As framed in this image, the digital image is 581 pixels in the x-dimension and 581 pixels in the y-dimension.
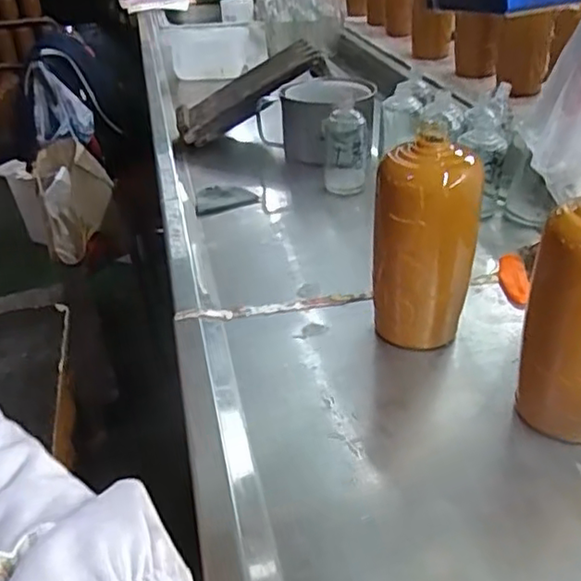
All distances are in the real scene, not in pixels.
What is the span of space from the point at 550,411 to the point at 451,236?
15.2cm

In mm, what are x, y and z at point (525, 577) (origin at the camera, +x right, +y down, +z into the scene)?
(135, 166, 365)

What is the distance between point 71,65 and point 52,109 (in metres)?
0.172

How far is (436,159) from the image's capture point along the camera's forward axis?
1.625 feet

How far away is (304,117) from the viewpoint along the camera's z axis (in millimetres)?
937

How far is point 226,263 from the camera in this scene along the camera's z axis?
0.790 metres

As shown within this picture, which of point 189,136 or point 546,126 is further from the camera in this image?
point 189,136

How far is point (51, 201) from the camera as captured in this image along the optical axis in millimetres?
1292

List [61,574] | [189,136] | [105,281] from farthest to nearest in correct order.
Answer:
[105,281] > [189,136] > [61,574]

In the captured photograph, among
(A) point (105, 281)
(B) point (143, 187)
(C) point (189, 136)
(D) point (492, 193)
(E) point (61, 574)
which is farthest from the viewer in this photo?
(A) point (105, 281)

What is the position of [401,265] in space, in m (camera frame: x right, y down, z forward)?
(0.090, -0.020, 0.529)

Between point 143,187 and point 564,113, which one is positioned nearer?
point 564,113

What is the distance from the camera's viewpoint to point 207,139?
103.3cm

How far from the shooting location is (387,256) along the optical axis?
53.0 cm

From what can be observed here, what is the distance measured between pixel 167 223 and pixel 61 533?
0.559m

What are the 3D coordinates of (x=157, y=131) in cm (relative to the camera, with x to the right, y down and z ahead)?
(-21.6, -25.7, 107.9)

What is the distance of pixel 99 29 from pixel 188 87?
4.459 ft

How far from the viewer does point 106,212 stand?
53.83 inches

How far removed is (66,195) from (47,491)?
1110 millimetres

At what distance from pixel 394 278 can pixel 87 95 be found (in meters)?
1.141

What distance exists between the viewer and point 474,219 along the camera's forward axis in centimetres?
51.2

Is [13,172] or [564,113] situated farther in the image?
[13,172]

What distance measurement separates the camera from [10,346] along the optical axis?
91.2cm
